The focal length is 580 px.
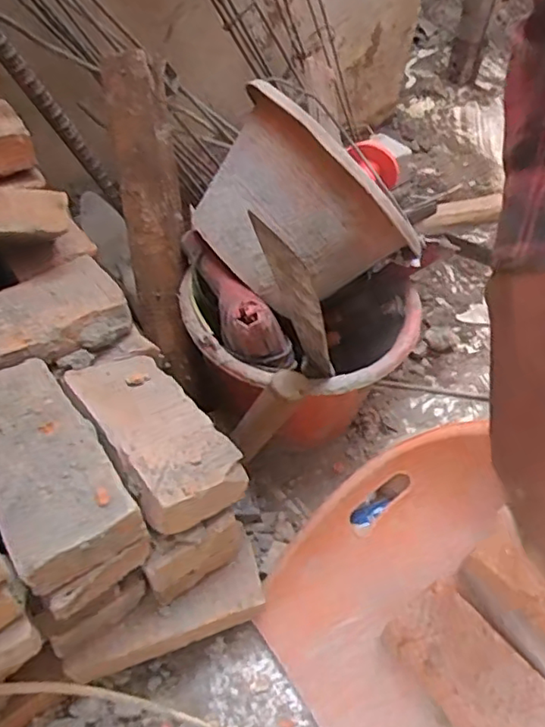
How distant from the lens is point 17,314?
1.825 ft

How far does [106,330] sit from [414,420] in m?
0.459

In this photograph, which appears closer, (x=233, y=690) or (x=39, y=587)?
(x=39, y=587)

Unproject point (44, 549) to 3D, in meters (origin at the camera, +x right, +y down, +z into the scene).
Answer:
(-0.155, 0.126, 0.402)

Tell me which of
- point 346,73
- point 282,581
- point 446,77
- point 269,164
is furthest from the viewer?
point 446,77

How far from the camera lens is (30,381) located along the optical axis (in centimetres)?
50.7

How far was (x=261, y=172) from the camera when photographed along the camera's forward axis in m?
0.578

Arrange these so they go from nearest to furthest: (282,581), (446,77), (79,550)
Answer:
1. (79,550)
2. (282,581)
3. (446,77)

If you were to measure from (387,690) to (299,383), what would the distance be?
32.7 centimetres

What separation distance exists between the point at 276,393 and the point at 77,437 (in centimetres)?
18.3

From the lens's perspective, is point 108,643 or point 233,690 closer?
point 108,643

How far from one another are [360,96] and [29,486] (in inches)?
46.67

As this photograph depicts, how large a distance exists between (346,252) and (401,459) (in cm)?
25.4

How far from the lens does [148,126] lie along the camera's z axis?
0.662 m

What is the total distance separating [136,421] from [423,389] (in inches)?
19.37

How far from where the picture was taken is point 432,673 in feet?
1.851

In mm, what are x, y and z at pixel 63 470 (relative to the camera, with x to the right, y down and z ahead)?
(-158, 81, 446)

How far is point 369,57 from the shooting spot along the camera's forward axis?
4.108 feet

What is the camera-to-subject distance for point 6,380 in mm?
504

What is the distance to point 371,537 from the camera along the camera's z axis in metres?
0.678

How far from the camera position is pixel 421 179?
1.279 m

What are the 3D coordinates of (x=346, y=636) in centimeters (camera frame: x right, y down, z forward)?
(7.9, 29.1, 63.0)

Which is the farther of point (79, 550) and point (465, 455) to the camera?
point (465, 455)
